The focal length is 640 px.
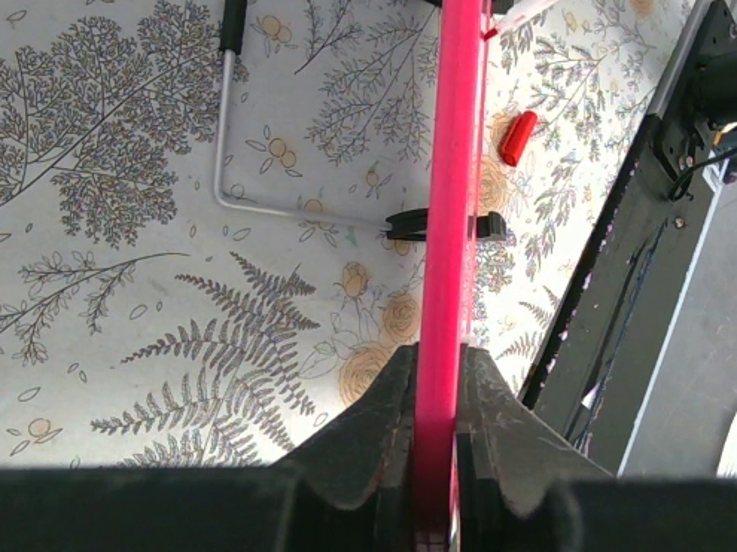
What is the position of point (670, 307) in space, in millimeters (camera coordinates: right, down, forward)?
(269, 28, 540)

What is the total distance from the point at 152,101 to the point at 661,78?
0.442 m

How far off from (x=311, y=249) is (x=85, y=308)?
11.0 centimetres

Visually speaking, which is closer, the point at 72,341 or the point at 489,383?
the point at 489,383

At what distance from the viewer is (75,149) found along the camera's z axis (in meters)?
0.282

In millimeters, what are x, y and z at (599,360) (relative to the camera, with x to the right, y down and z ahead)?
(181, 67, 483)

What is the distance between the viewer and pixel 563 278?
459 millimetres

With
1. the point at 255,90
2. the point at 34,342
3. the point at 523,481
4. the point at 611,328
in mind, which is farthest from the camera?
the point at 611,328

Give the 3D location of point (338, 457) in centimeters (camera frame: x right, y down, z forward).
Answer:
(-0.4, 2.3, 8.2)

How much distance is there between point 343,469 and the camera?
77 millimetres

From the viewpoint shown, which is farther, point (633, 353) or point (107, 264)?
point (633, 353)

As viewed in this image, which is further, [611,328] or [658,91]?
[658,91]

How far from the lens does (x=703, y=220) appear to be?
0.574 meters

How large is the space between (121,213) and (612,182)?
14.45 inches

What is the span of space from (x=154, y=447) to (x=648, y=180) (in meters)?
0.431

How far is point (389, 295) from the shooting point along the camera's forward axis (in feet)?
1.216

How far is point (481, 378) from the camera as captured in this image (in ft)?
0.372

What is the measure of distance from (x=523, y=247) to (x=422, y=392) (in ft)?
1.158

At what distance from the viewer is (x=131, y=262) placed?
0.964 feet

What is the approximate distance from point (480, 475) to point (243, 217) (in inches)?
10.45

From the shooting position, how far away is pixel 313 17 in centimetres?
34.4

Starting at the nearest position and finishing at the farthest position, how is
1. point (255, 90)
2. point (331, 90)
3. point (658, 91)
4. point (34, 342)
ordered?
point (34, 342) → point (255, 90) → point (331, 90) → point (658, 91)

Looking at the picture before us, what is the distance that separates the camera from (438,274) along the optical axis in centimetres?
9.9
